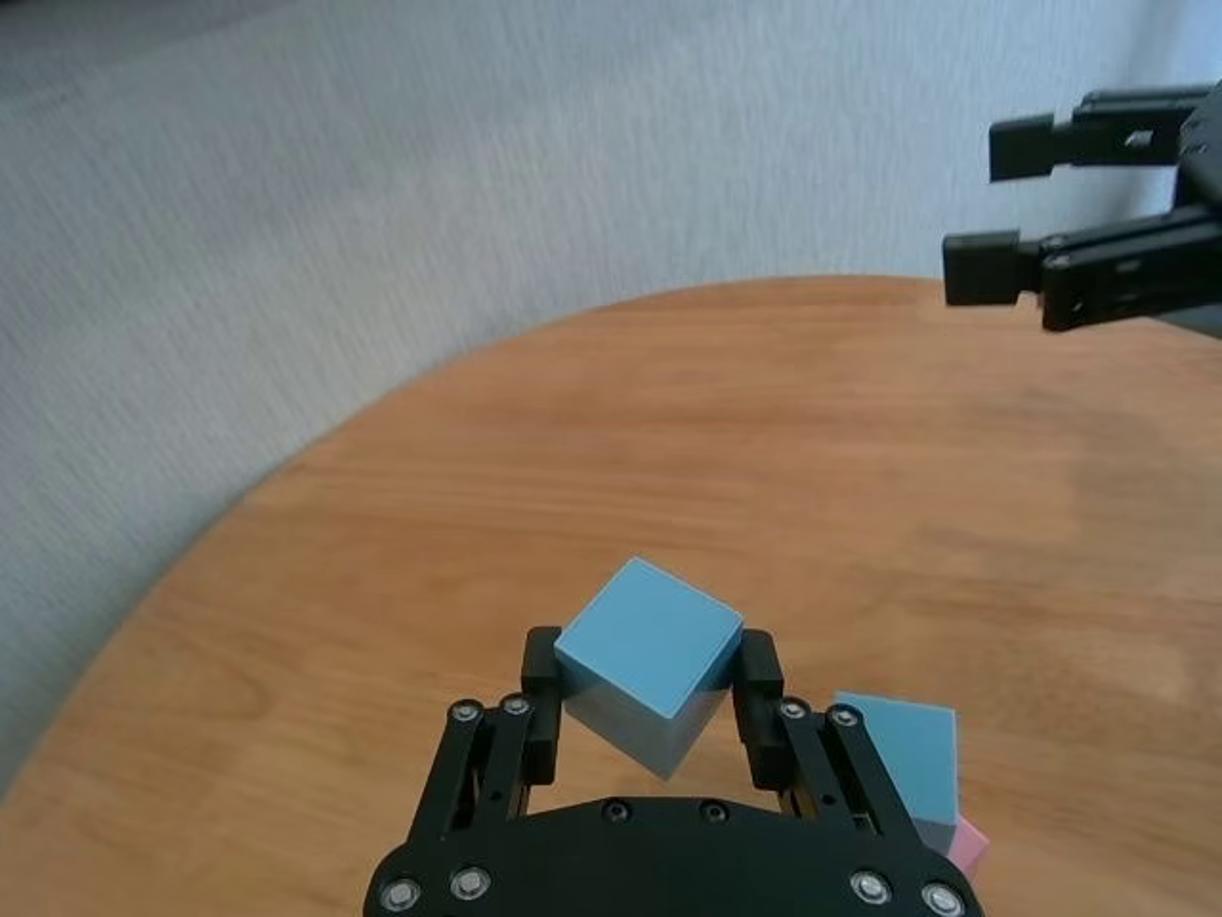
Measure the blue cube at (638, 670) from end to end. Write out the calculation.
Actual size ≈ 4.0 cm
Edges: (598, 732), (693, 589)
Apparent size = √((693 - 598)² + (732 - 589)²) = 172 px
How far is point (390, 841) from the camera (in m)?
0.26
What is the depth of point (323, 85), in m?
0.38
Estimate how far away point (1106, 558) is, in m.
0.28
